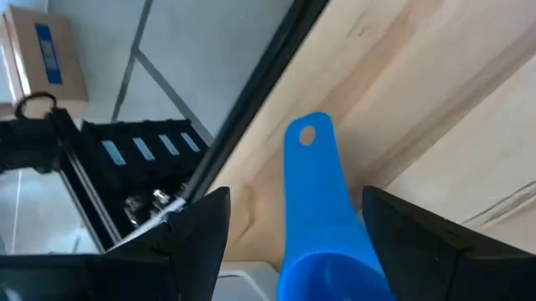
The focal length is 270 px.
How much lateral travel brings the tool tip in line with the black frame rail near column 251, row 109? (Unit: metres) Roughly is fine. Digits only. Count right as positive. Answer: -0.03
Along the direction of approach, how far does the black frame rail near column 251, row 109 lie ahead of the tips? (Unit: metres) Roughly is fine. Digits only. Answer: 0.10
